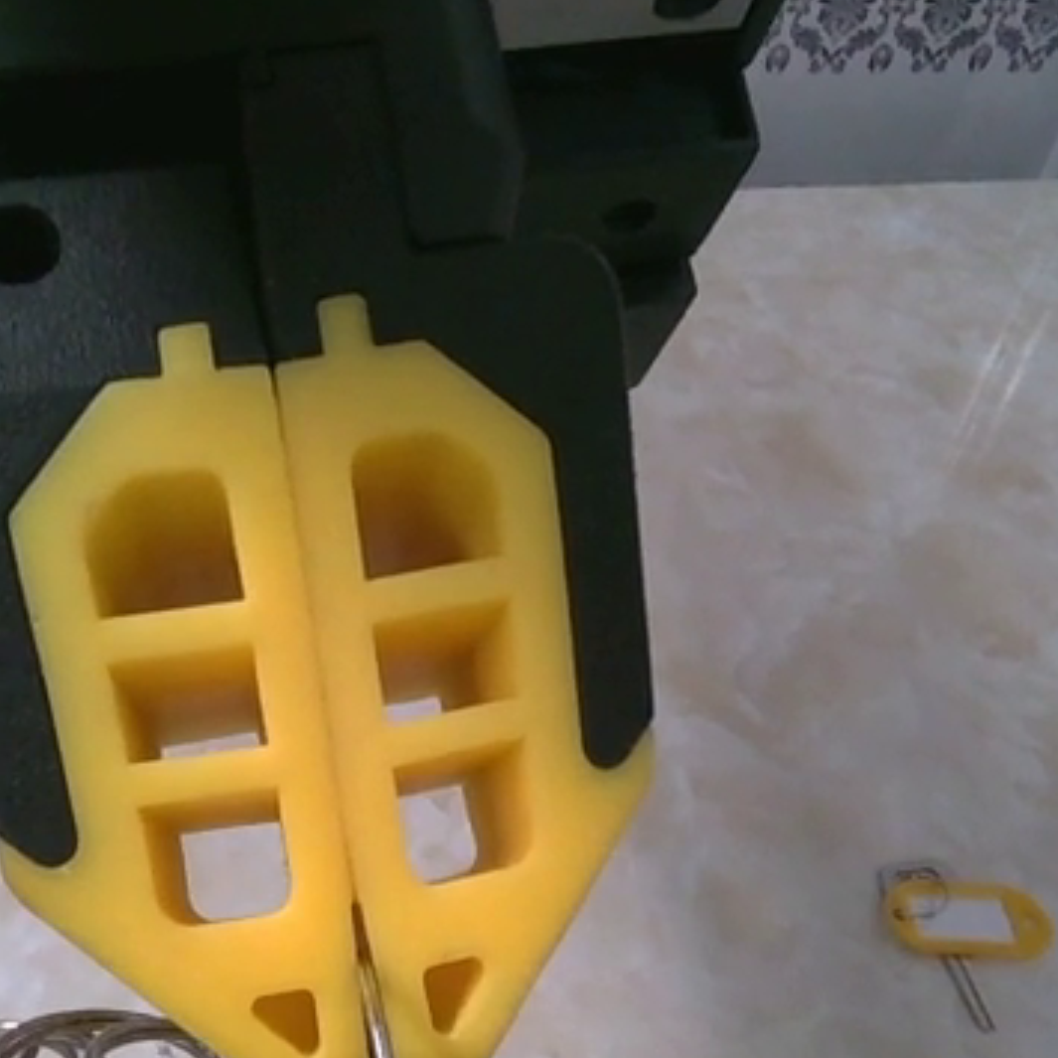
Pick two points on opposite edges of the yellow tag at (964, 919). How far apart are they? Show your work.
True size ≈ 4.8 cm
Edges: (888, 915), (1049, 925)
Size in pixels = √((1049 - 888)² + (925 - 915)²) = 161 px
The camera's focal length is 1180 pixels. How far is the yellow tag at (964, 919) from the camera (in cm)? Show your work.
Distance = focal length · true size / size in pixels = 1180 · 4.8 / 161 = 35.2 cm
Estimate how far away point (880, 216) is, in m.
0.605
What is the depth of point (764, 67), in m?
0.633
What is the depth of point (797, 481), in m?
0.461
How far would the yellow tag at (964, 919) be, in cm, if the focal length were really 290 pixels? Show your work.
Distance = focal length · true size / size in pixels = 290 · 4.8 / 161 = 8.6 cm
